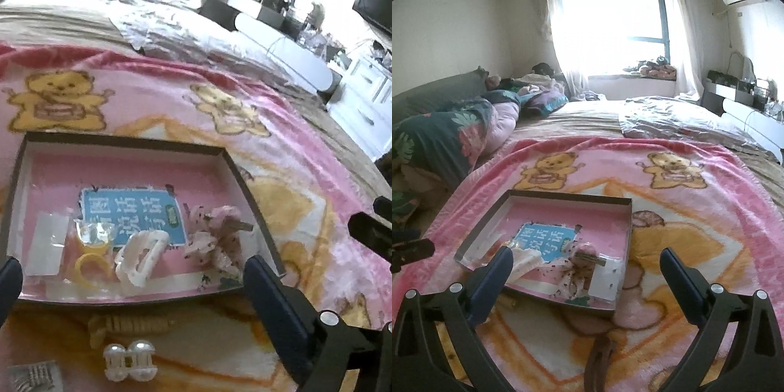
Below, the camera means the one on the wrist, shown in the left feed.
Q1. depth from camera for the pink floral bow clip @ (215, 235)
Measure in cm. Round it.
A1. Depth: 32 cm.

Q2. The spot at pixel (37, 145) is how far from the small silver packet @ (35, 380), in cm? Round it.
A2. I get 29 cm.

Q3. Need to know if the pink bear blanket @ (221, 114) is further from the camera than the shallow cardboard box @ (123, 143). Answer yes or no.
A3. Yes

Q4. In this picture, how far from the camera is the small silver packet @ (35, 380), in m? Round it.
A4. That's 0.15 m.

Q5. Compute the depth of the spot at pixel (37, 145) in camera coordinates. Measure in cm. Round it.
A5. That's 32 cm.

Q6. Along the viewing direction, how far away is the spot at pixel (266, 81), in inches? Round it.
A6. Close to 36 in.

